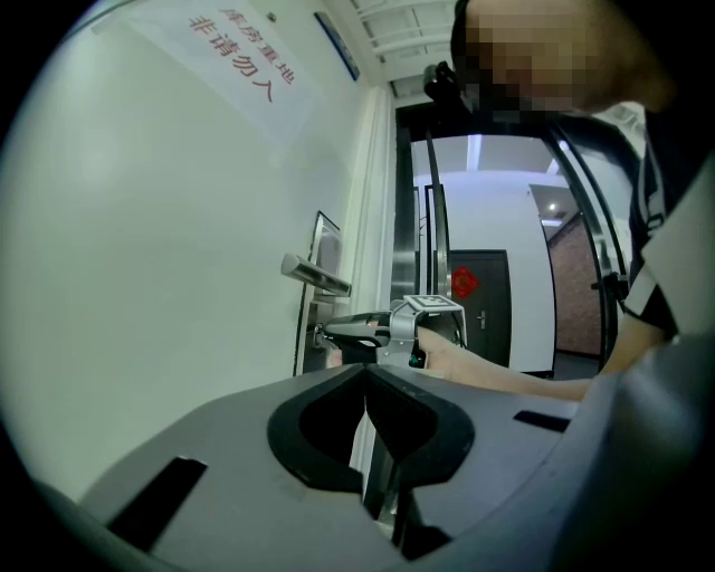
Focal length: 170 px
Prompt: Need to know the nearer one: the surface at [307, 247] or the surface at [221, 359].
(A) the surface at [221, 359]
(B) the surface at [307, 247]
Response: A

Prompt: From where this photo was taken, how far away is the surface at [210, 335]?
(A) 9.7 in
(B) 5.1 in
(C) 34.8 in
(D) 18.4 in
Response: B

Prompt: depth from camera for the surface at [259, 146]
(A) 6.4 in
(B) 3.5 in
Response: A

